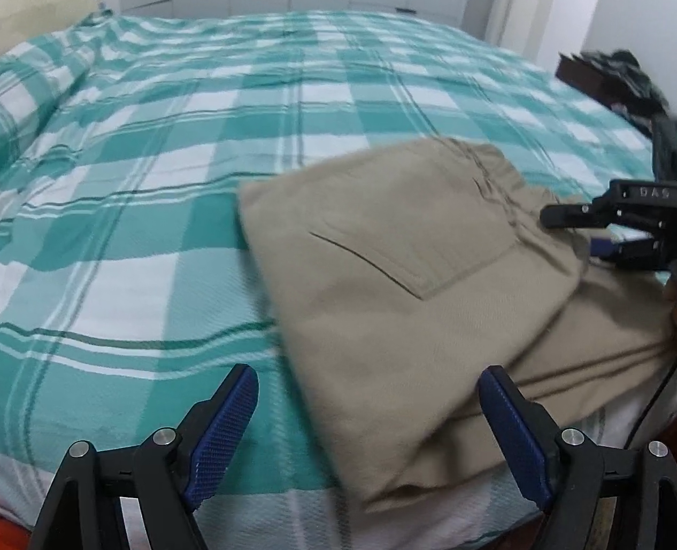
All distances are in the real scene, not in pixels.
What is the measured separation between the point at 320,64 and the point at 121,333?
56.3 centimetres

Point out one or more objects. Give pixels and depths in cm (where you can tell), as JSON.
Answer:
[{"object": "cream headboard", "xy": [13, 16]}, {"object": "teal-and-white checked bed cover", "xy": [156, 167], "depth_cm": 31.0}]

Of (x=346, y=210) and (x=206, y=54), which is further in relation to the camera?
(x=206, y=54)

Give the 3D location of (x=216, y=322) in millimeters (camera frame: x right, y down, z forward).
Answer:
(-72, 28, 184)

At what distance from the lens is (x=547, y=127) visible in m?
0.456

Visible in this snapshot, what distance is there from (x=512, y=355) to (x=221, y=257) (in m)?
0.192

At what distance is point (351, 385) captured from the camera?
0.439ft

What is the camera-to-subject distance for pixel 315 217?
20.3 cm

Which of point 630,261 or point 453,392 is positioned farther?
point 630,261

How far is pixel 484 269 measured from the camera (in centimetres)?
18.0

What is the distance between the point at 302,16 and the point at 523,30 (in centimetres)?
223.7

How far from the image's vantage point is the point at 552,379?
0.144 metres

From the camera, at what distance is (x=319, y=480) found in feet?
0.401

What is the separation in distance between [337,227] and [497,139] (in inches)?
12.94

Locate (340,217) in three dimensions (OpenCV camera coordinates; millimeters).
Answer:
(1, -35, 198)

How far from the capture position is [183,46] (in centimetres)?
72.8

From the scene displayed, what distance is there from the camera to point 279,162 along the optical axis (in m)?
0.313

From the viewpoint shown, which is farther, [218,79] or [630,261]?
[218,79]
